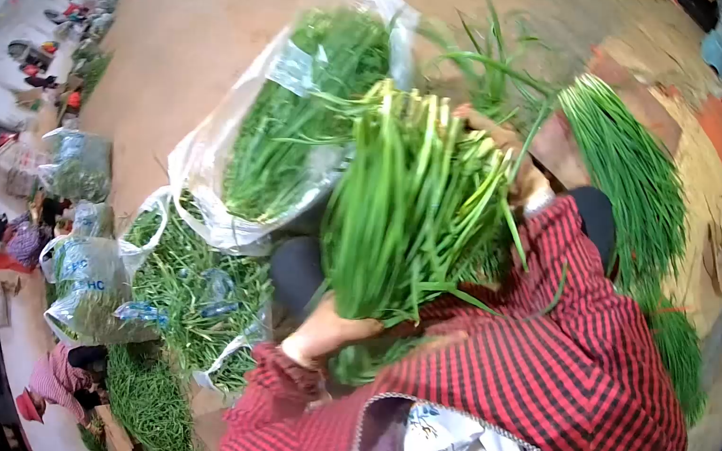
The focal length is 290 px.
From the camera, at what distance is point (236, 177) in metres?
0.600

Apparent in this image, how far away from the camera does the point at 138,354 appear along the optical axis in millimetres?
1157

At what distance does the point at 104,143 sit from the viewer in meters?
1.623

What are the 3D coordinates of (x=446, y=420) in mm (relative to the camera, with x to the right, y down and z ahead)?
(72, 161, 192)

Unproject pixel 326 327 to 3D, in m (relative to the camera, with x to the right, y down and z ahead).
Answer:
(-0.040, 0.124, 0.335)

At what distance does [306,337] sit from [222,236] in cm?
37.0

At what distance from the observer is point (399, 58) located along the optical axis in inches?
17.13

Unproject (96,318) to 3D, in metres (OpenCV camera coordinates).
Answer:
(-1.088, 0.414, 0.783)

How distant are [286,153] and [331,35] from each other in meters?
0.271

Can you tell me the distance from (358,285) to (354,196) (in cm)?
10.0

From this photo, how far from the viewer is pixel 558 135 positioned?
482 millimetres

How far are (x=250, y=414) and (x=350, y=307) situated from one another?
7.70 inches

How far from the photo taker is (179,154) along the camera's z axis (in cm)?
51.4

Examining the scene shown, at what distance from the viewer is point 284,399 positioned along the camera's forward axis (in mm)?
305

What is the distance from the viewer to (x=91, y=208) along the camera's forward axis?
1.277 meters

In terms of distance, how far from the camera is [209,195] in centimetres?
60.2
